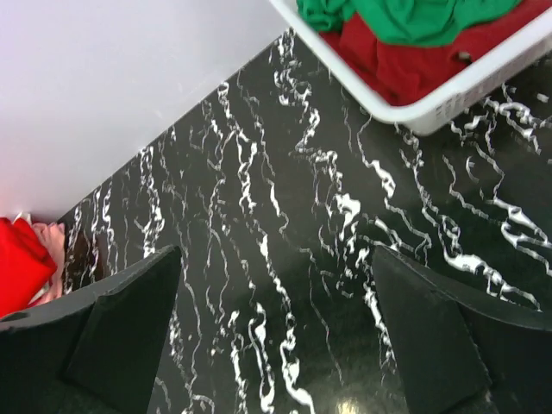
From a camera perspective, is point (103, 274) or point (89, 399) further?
point (103, 274)

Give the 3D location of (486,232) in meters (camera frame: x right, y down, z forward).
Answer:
(0.198, 0.021, 0.320)

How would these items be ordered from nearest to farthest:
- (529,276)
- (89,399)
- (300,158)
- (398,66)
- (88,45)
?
(89,399), (529,276), (398,66), (300,158), (88,45)

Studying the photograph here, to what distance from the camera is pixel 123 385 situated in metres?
0.10

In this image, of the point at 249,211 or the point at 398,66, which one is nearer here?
the point at 398,66

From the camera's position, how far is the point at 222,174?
1.792 ft

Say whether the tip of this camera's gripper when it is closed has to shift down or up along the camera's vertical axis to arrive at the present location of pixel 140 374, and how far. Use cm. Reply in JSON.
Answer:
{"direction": "down", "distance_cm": 3.3}

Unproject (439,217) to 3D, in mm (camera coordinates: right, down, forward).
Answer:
(165, 7, 347)

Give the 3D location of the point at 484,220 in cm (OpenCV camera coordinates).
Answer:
(19.8, 0.9, 32.4)

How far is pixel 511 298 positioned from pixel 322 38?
1.118 ft

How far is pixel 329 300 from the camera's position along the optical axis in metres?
0.38

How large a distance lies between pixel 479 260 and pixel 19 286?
2.507 ft

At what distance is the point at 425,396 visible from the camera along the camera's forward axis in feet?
0.32

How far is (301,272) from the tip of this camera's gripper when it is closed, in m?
0.27

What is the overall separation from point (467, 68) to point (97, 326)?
0.31 m

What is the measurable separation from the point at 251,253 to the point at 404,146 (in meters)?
0.24

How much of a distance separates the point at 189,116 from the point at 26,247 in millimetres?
419

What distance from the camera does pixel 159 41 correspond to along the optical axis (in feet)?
1.74

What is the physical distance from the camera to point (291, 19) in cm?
41.1

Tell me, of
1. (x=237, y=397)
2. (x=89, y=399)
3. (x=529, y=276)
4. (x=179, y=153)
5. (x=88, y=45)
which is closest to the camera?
(x=89, y=399)

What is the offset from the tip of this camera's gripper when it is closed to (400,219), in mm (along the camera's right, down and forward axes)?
(134, -10, 219)

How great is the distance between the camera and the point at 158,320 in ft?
0.40

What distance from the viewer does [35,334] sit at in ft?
0.20

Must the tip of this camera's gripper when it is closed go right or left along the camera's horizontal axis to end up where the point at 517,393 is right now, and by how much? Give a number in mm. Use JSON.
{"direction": "right", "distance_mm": 47}

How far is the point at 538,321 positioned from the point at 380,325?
0.29 m

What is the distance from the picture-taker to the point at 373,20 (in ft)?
1.18

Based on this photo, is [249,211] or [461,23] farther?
[249,211]
